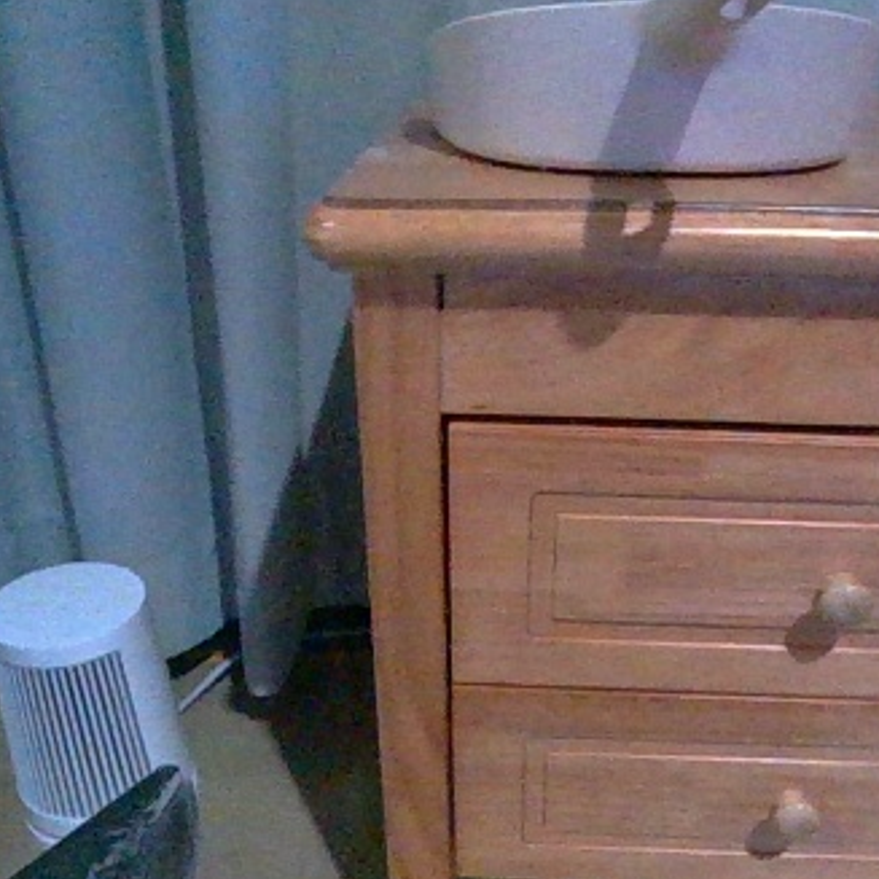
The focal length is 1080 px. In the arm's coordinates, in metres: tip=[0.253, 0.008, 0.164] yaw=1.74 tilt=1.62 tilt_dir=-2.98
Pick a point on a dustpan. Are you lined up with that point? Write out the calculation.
Dustpan: pixel (528, 95)
Going straight down, the gripper lands: below the image
Offset right in the image ≈ -0.006 m
Offset up in the image ≈ 0.422 m
Image right, in the arm's axes = (cos(yaw), sin(yaw)) = (cos(1.74), sin(1.74)) = (-0.168, 0.986)
Image up, in the arm's axes = (-sin(yaw), cos(yaw)) = (-0.986, -0.168)
Move = offset right · image right + offset up · image up = -0.006 · (-0.168, 0.986) + 0.422 · (-0.986, -0.168) = (-0.415, -0.077) m
Goal = tip + move = (0.253, 0.008) + (-0.415, -0.077) = (-0.162, -0.069) m
Length of the move = √((-0.415)² + (-0.077)²) = 0.422 m
Lined up (within 0.02 m)? 0.422 ≥ 0.02, so no
